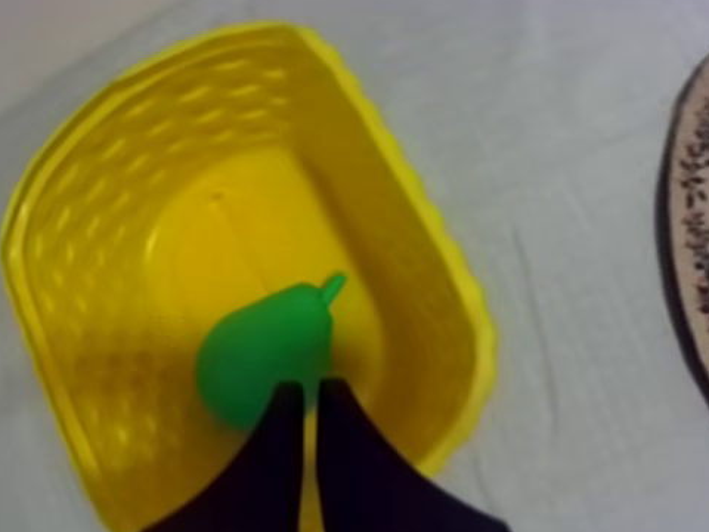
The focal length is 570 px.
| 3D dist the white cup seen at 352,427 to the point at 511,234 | not in view |
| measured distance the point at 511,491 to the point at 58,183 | 305 mm |
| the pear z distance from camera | 328 mm |
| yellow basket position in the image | 87,259 |
